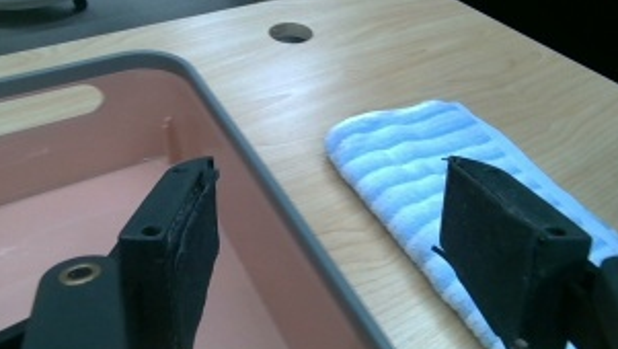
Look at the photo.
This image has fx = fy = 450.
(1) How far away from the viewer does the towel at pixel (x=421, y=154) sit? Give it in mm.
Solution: 337 millimetres
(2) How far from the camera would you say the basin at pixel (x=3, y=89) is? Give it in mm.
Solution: 249 millimetres
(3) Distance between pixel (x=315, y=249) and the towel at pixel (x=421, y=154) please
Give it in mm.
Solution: 181 millimetres
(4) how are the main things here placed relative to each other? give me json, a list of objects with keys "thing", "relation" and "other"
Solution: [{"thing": "folded cloth", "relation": "on", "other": "wooden table"}, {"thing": "pink bin", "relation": "on", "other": "wooden table"}, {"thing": "folded cloth", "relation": "next to", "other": "pink bin"}]
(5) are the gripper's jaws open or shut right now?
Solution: they're open
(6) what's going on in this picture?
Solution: two black gripper fingers are over a light wood table, with a pinkish plastic bin on the left and a folded, ribbed pale cloth on the right.
